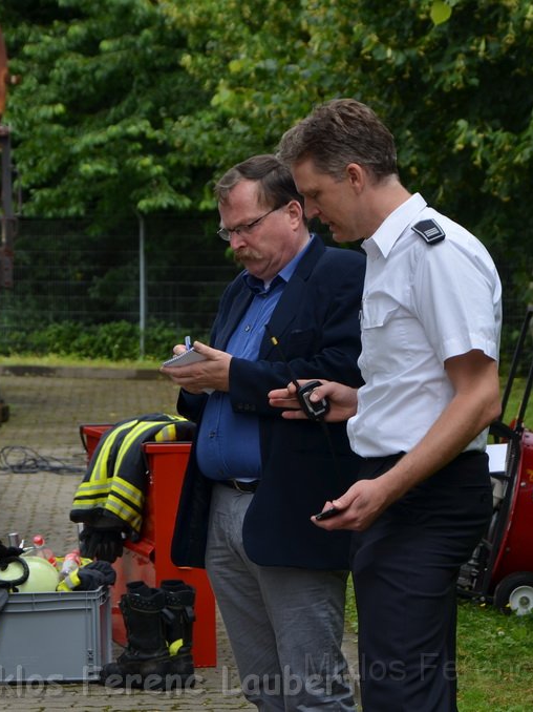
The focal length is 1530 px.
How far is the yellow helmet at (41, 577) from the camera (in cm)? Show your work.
Opposite edges: (19, 586), (58, 586)
True span ~ 17.3 cm
Span in the image = 58 - 19 = 39 px
Depth = focal length * true span / span in the image = 1530 * 17.3 / 39 = 678.7 cm
